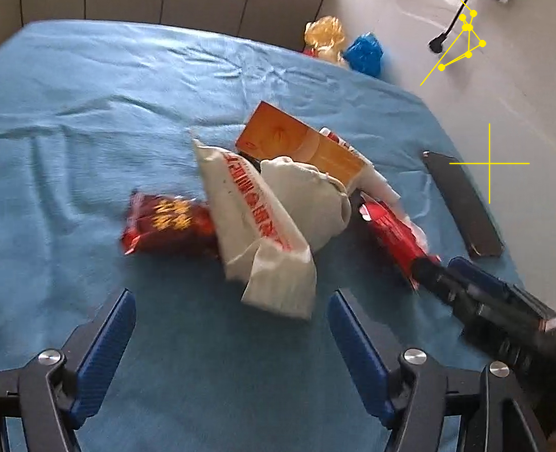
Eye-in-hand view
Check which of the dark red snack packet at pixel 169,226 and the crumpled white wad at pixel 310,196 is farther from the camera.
Seen from the camera, of the dark red snack packet at pixel 169,226 and the crumpled white wad at pixel 310,196 the further one is the crumpled white wad.
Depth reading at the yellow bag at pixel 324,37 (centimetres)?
The yellow bag at pixel 324,37 is at a depth of 77 centimetres.
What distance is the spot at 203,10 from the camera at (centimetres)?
Along the camera's viewing axis, the spot at 203,10 is 110 centimetres out.
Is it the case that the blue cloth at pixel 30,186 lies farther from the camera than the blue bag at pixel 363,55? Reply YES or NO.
NO.
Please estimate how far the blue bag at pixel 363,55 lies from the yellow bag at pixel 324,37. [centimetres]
The distance of the blue bag at pixel 363,55 from the yellow bag at pixel 324,37 is about 12 centimetres.
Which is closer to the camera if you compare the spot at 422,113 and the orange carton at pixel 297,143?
Looking at the spot at 422,113 and the orange carton at pixel 297,143, the camera sits closer to the orange carton at pixel 297,143.
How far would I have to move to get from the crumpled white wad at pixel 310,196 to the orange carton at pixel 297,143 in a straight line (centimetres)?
The estimated distance from the orange carton at pixel 297,143 to the crumpled white wad at pixel 310,196 is 7 centimetres.
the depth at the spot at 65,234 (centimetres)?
From the lens, the spot at 65,234 is about 17 centimetres away.
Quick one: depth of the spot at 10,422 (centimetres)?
The spot at 10,422 sits 10 centimetres from the camera.
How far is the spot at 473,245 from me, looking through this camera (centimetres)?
The distance from the camera to the spot at 473,245 is 31 centimetres.
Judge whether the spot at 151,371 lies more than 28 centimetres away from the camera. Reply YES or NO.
NO.
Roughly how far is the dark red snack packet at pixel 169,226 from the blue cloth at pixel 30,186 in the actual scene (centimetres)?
The dark red snack packet at pixel 169,226 and the blue cloth at pixel 30,186 sit about 12 centimetres from each other.
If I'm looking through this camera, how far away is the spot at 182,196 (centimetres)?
Relative to the camera, the spot at 182,196 sits at a depth of 22 centimetres.
